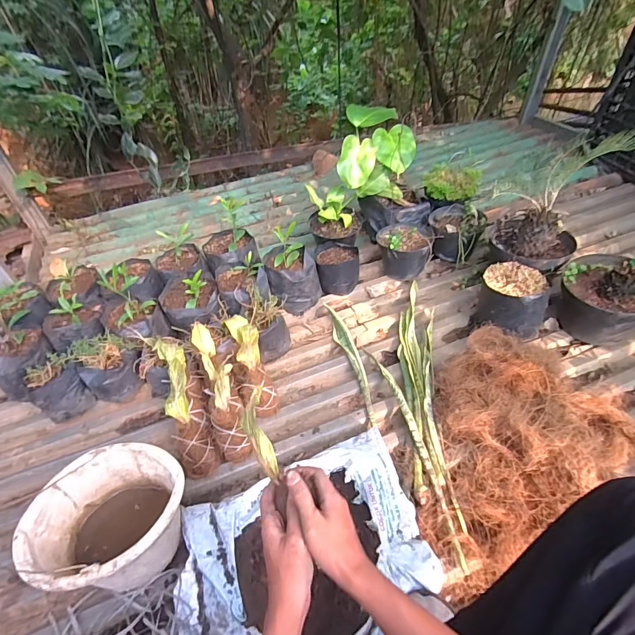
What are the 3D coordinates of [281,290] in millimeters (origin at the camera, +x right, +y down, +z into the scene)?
(-103, -77, 1101)

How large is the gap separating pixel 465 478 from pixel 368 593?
1.330 ft

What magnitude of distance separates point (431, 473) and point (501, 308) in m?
0.428

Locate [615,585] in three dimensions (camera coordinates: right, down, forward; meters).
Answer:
(0.272, 0.245, 0.354)

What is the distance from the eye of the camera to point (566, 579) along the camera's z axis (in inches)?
15.24

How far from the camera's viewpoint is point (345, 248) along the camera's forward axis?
1.162m

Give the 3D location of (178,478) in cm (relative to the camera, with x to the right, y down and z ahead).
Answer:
(-23.9, 27.7, 66.5)

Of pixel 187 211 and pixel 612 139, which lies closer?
pixel 612 139

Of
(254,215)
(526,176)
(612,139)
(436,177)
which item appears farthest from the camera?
(254,215)

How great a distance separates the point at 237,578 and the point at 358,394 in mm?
452

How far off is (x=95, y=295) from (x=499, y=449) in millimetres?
1060

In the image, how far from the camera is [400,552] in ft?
2.120

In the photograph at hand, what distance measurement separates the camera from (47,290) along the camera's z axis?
3.513 feet

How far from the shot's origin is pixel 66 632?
2.129 feet

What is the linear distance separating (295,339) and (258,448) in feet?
1.943

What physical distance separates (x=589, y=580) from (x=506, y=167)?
154.7cm

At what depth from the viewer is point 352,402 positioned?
0.934 metres

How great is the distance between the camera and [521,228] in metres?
1.021

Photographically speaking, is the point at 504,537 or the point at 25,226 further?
the point at 25,226

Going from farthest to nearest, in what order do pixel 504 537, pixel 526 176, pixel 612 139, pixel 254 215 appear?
pixel 254 215
pixel 526 176
pixel 612 139
pixel 504 537

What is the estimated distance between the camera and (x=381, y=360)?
38.73 inches

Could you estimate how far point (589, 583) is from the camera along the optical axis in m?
0.366

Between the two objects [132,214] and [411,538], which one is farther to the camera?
[132,214]
